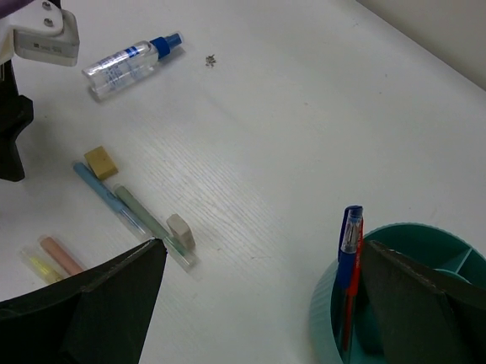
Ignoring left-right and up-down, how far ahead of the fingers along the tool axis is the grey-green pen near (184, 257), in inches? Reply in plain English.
Ignoring sideways offset, the grey-green pen near (184, 257) is ahead of the fingertips along the gripper's axis by 3.6 in.

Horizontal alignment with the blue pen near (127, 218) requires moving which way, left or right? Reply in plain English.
With the gripper as reference, the blue pen near (127, 218) sits to the left.

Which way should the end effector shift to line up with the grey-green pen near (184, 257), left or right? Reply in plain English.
The side of the gripper that the grey-green pen near (184, 257) is on is the left.

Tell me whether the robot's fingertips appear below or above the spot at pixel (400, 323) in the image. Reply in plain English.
The robot's fingertips appear above the spot at pixel (400, 323) in the image.

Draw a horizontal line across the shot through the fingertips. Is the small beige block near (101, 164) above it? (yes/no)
Yes.

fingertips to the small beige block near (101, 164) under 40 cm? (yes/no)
yes

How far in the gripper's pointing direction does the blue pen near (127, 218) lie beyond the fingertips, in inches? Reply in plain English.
For the fingertips to be even with the blue pen near (127, 218), the arm must advance 5.0 in.

